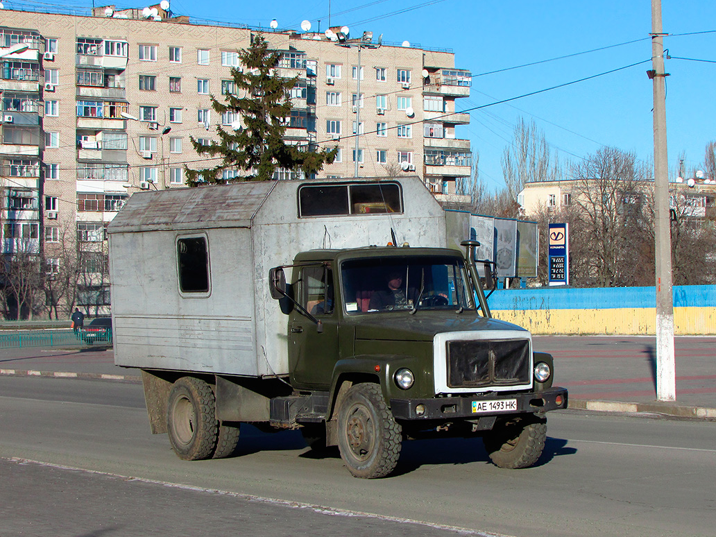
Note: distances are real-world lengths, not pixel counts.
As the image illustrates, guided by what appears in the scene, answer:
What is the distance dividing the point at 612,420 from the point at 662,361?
219 cm

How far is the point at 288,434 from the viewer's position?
1344 centimetres

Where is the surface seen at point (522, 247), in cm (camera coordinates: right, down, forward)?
(977, -126, 5164)

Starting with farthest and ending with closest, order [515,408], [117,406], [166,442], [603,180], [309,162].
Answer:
[603,180] > [309,162] > [117,406] > [166,442] > [515,408]

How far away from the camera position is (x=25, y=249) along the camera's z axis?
2946 inches

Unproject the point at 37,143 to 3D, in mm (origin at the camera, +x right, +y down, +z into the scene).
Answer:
(-26944, -10483, 73939)

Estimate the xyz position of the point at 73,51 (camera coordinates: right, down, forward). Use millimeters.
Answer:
(-24805, -18936, 76656)

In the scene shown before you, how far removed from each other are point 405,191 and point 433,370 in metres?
2.99

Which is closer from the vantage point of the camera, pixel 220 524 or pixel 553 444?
pixel 220 524

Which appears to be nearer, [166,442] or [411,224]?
[411,224]

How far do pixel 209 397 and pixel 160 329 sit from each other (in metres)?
1.13

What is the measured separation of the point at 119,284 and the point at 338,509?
546 centimetres

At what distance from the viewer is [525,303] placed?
158ft

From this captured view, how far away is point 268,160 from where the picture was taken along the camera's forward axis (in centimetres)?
4587

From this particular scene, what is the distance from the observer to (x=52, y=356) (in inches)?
1472

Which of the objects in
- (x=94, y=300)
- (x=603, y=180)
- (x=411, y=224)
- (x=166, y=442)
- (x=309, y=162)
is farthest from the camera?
(x=94, y=300)

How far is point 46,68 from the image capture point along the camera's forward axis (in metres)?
76.1

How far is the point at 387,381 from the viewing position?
327 inches

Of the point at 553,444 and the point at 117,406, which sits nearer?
the point at 553,444

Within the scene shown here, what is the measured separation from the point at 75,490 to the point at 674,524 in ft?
18.2

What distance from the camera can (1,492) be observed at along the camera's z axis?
8535mm

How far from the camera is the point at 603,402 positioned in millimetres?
16491

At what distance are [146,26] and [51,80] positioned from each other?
9.53 meters
